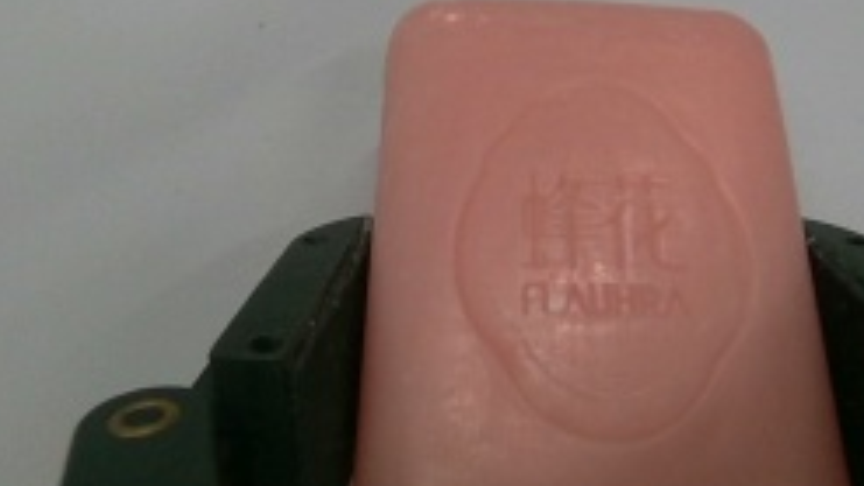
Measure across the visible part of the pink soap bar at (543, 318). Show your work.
True size ≈ 4.7 cm
Opposite edges: (369, 318), (813, 318)
Size in the image = 813 - 369 = 444 px
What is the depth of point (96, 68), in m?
0.127
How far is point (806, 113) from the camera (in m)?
0.130
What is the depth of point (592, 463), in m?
0.072
